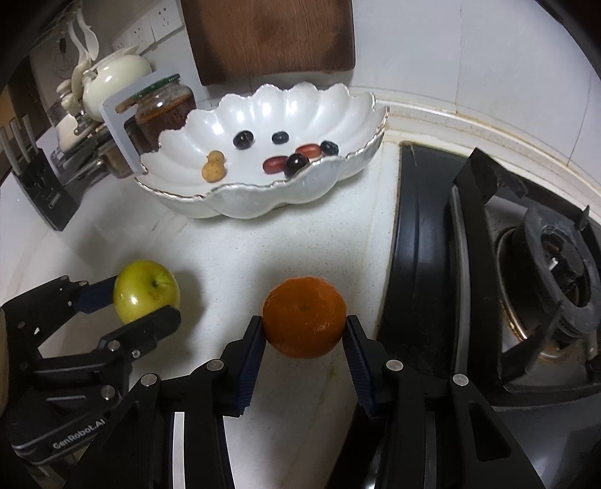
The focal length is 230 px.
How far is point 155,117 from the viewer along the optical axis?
0.781 feet

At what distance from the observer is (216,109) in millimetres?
284

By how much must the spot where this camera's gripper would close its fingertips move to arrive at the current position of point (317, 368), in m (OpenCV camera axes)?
(0.007, 0.032, 0.004)

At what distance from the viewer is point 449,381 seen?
0.063 m

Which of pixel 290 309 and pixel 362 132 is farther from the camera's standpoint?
pixel 362 132

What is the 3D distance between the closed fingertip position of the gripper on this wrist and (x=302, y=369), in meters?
0.033

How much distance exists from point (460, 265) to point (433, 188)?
0.101 metres

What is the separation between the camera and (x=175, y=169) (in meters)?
0.243

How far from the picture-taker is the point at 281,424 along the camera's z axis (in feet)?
0.375

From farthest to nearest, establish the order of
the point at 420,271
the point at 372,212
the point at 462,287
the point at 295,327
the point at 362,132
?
the point at 362,132 → the point at 372,212 → the point at 420,271 → the point at 462,287 → the point at 295,327

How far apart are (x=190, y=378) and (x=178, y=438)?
104 mm

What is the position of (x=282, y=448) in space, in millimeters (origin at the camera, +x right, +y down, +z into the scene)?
(-13, 114, 104)

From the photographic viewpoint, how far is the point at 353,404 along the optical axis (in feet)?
0.383

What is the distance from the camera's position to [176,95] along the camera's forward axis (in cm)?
23.9

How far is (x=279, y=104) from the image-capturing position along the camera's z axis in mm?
300

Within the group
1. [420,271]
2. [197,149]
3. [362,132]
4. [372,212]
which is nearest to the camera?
[420,271]

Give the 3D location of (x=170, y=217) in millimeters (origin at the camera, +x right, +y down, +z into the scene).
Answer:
(-157, -48, 239)

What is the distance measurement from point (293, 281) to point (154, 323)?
80 millimetres

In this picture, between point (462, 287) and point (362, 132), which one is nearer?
point (462, 287)

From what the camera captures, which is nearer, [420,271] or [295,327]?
[295,327]

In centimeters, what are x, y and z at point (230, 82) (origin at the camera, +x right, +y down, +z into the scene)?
(-13.3, -31.8, 31.4)

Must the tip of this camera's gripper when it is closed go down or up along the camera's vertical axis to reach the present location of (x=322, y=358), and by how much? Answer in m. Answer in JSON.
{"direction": "down", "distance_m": 0.026}

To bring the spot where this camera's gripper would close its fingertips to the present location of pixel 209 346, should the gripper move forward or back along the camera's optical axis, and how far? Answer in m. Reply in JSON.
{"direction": "forward", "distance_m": 0.019}

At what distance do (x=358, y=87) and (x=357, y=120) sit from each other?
9.5cm

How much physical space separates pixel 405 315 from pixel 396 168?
17.4cm

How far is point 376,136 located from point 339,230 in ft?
0.275

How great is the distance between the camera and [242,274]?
18.0 cm
